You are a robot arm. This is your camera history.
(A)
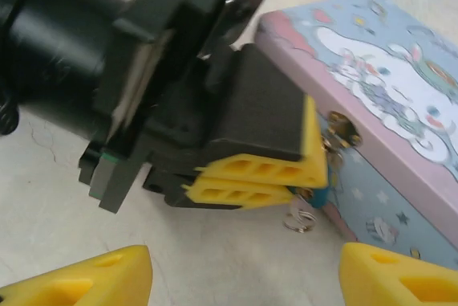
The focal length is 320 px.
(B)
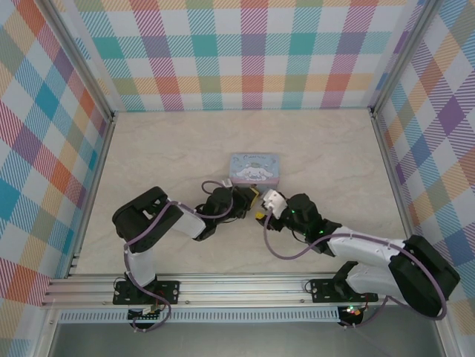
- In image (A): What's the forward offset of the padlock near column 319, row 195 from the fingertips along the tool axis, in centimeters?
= 5.4
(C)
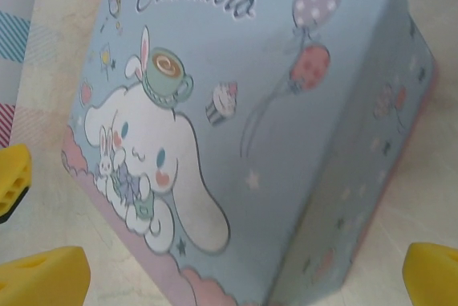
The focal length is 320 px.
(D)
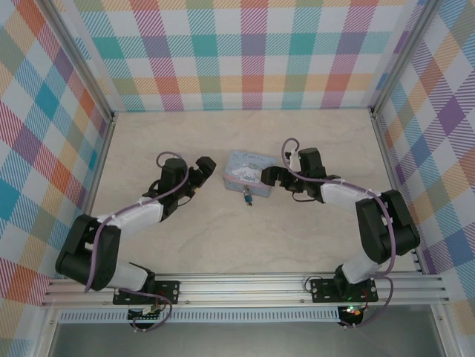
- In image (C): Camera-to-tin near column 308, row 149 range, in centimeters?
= 8.6
